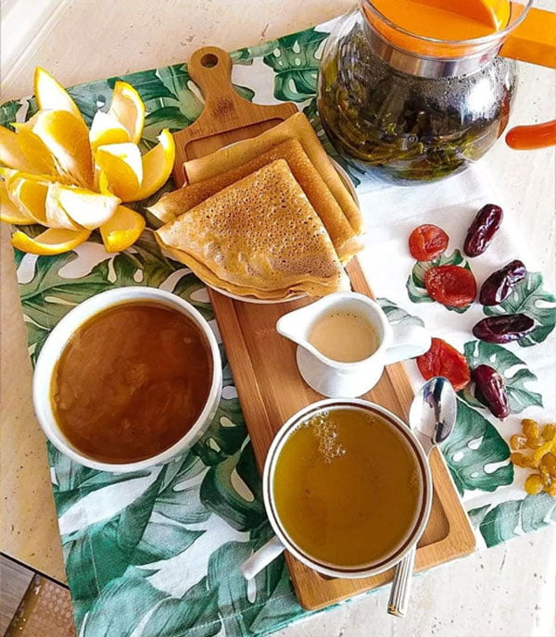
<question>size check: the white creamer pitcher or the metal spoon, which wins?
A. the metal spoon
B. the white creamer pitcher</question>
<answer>A</answer>
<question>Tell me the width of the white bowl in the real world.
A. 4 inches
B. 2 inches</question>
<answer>A</answer>
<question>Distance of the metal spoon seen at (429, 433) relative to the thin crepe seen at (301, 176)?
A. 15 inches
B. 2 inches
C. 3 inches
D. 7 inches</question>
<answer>D</answer>
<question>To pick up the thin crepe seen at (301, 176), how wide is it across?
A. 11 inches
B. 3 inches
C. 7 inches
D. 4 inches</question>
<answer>D</answer>
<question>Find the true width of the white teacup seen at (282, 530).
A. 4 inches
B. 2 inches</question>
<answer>A</answer>
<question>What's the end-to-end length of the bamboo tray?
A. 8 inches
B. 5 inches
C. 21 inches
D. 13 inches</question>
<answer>D</answer>
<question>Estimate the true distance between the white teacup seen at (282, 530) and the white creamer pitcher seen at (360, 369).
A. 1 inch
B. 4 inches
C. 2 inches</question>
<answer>B</answer>
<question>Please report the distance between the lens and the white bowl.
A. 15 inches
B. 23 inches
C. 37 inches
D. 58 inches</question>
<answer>B</answer>
